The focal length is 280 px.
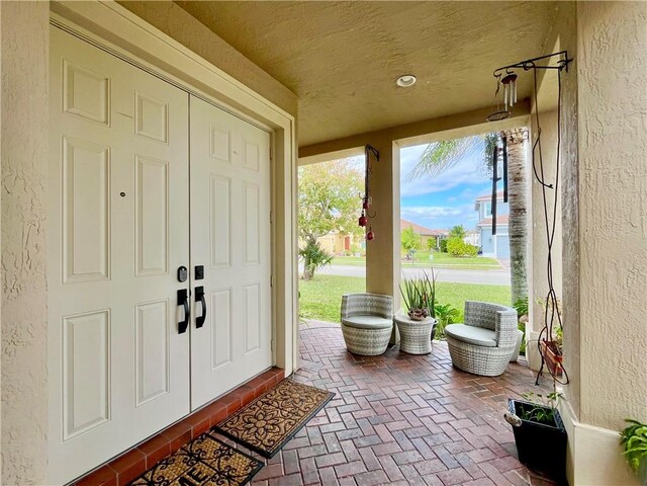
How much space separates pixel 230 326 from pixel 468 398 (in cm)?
206

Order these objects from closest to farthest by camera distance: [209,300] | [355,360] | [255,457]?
[255,457] < [209,300] < [355,360]

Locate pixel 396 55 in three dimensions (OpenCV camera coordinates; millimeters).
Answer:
(586, -1500, 2227)

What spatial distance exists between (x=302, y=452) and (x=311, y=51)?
284cm

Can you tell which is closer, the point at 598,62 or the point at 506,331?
the point at 598,62

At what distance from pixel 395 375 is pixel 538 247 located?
1.94 m

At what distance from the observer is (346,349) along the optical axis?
3441 mm

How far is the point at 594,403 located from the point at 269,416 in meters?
1.93

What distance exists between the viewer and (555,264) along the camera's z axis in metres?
2.76

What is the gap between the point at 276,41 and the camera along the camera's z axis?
208cm

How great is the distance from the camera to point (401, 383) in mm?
2598

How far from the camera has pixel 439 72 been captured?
8.05ft

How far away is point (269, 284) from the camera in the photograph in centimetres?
267

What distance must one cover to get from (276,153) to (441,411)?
8.55 ft

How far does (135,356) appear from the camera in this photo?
5.45 ft

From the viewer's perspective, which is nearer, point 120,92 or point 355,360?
point 120,92

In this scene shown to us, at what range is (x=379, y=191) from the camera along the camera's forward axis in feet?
11.9

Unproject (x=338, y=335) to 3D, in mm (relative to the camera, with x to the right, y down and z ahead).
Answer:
(212, 1335, 4020)

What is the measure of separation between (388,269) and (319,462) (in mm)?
2302

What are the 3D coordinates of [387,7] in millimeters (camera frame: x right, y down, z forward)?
(409, -1499, 1775)

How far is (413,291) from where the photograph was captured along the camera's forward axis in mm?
3639

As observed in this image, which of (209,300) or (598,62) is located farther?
(209,300)

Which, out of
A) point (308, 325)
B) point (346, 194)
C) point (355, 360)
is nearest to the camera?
point (355, 360)
